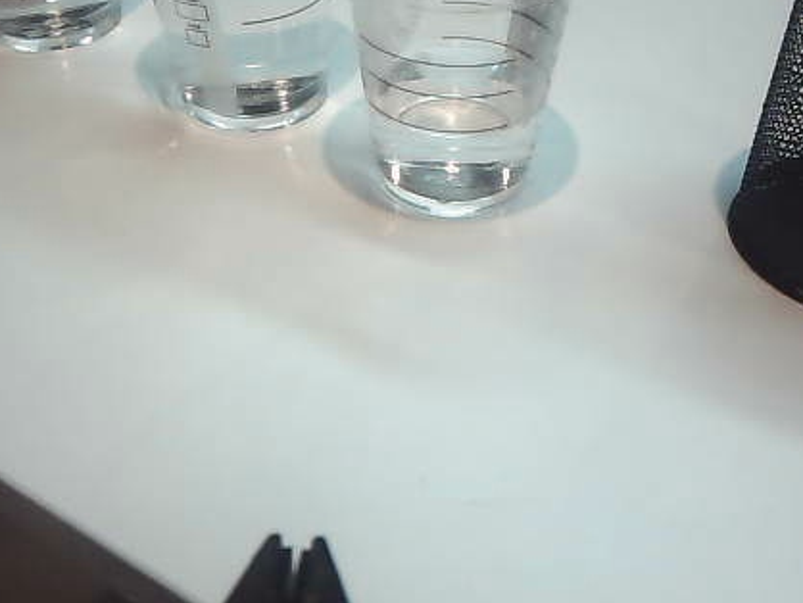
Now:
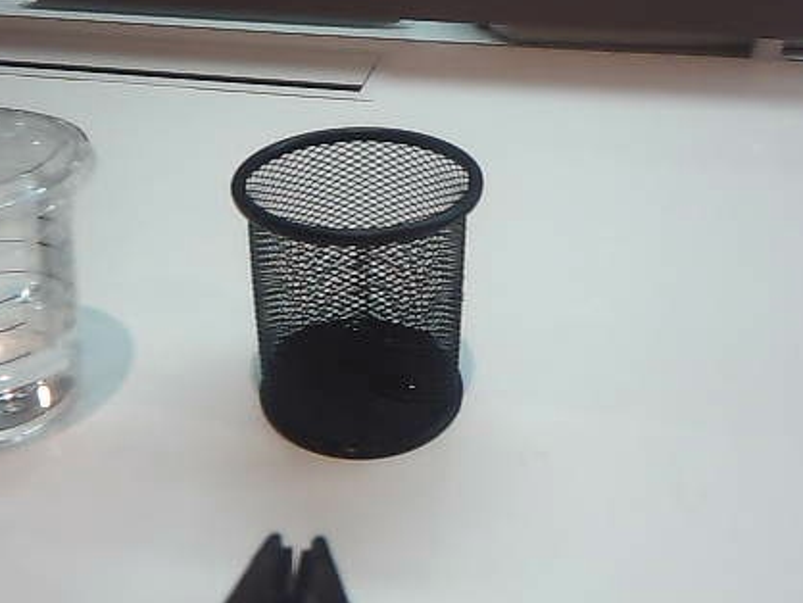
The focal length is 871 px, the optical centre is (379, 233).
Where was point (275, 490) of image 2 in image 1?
[753, 334]
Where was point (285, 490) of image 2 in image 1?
[765, 336]
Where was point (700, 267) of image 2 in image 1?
out of view
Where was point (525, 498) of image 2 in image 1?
out of view
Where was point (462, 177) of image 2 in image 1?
out of view
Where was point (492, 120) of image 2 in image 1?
out of view
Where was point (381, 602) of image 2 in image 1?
out of view
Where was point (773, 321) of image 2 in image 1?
out of view
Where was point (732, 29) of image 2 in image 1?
out of view
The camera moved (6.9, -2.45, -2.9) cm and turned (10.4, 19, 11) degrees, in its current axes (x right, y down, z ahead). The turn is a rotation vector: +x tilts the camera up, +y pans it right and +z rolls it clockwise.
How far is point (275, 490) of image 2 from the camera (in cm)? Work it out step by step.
Same point in image 1: (753, 334)
Lens distortion: small
Corrected for the turn = (753, 334) rotated by (-10.4, -19, -11) degrees = (477, 441)
Disparity in x = 477 - 275 = 202 px
Pixels from centre = 477 - 379 = 98 px
Depth = (focal length * move right - pixels from centre * move ahead) / disparity = (871 * 6.9 - 98 * (-2.9)) / 202 = (6009.9 - (-284.2)) / 202 = 6294.1 / 202 = 31.2 cm
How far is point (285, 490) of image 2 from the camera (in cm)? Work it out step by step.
Same point in image 1: (765, 336)
Lens distortion: small
Corrected for the turn = (765, 336) rotated by (-10.4, -19, -11) degrees = (487, 440)
Disparity in x = 487 - 285 = 202 px
Pixels from centre = 487 - 379 = 108 px
Depth = (focal length * move right - pixels from centre * move ahead) / disparity = (871 * 6.9 - 108 * (-2.9)) / 202 = (6009.9 - (-313.2)) / 202 = 6323.1 / 202 = 31.3 cm
